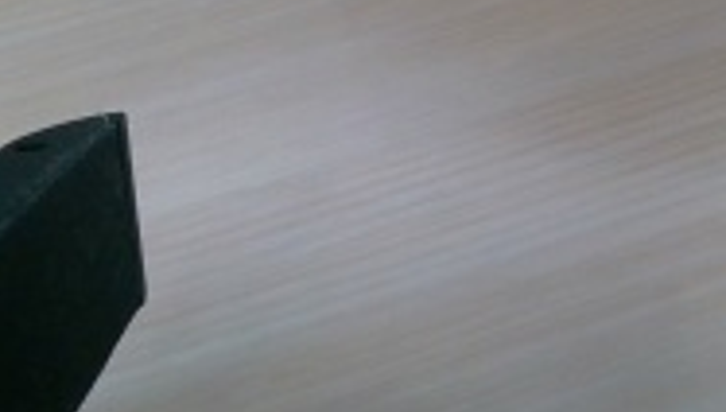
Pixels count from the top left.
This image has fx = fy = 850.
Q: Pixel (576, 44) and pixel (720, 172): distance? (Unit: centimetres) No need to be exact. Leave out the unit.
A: 4
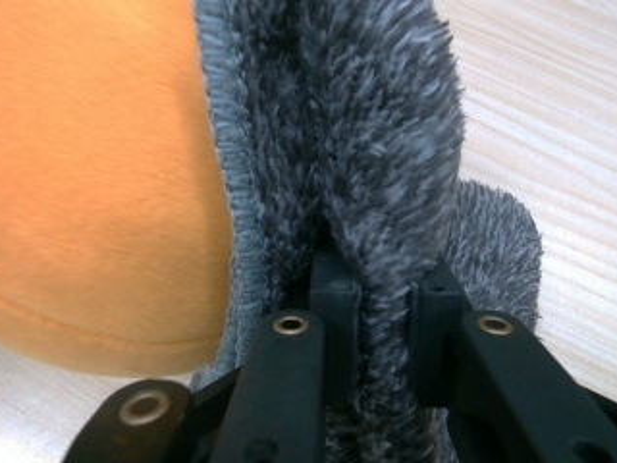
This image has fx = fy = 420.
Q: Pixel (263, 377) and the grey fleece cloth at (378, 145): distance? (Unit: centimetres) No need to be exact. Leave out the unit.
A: 4
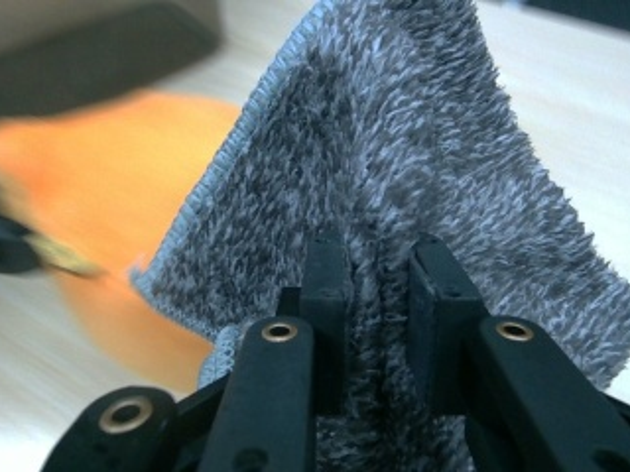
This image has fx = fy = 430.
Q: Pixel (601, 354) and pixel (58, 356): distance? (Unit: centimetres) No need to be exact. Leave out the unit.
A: 24
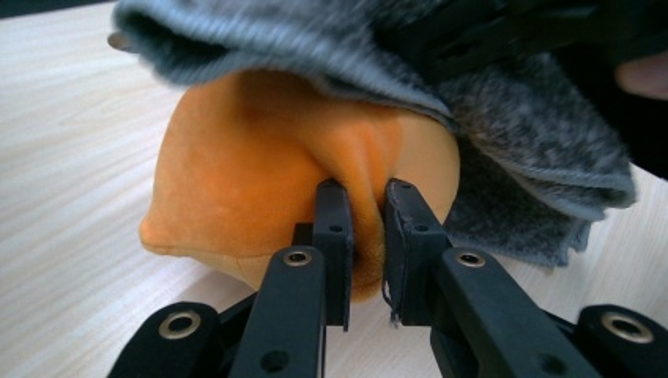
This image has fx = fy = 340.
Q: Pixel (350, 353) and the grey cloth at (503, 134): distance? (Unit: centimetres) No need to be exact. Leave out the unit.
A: 12
